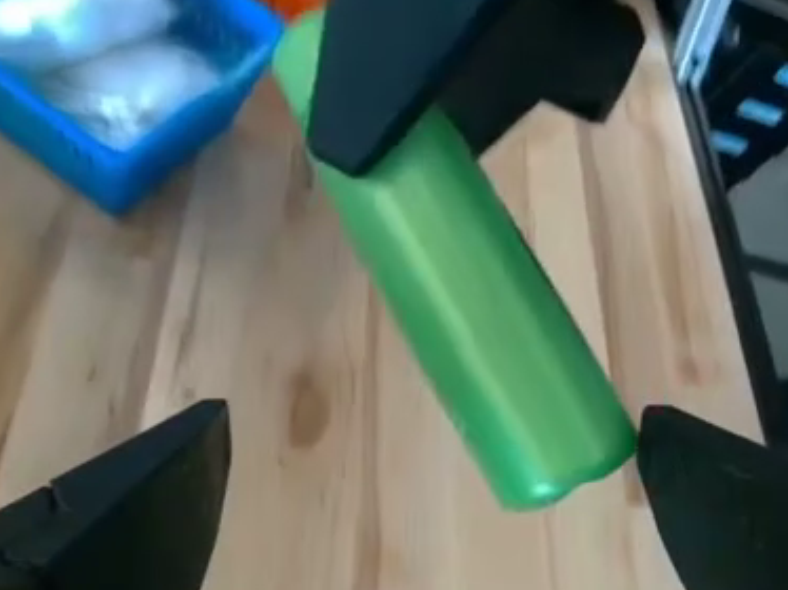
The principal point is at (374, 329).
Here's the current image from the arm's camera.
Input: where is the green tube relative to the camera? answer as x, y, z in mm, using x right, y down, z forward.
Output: (25, 10, 111)
